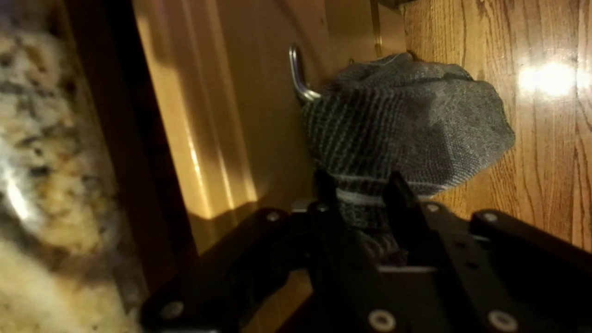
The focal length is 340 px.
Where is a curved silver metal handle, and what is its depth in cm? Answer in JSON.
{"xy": [307, 95], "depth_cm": 16.0}
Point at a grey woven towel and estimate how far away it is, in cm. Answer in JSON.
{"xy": [403, 116], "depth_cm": 16.3}
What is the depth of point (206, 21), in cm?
10.9
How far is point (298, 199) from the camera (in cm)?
15.0
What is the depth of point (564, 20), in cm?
73.5
